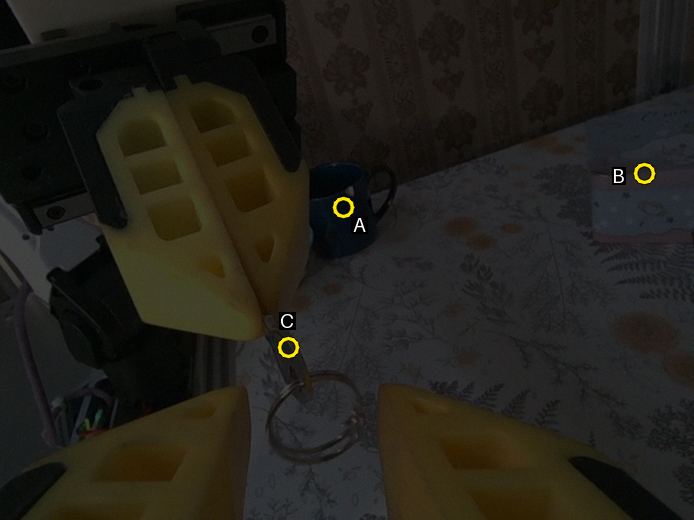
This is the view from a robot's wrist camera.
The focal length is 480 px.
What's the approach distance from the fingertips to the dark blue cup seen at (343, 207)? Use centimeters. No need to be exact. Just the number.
40

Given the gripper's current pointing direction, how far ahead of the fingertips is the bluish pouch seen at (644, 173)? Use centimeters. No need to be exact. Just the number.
30

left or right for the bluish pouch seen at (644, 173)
right

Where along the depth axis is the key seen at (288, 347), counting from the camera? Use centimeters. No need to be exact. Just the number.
11

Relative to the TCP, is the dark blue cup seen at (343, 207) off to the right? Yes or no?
Yes.

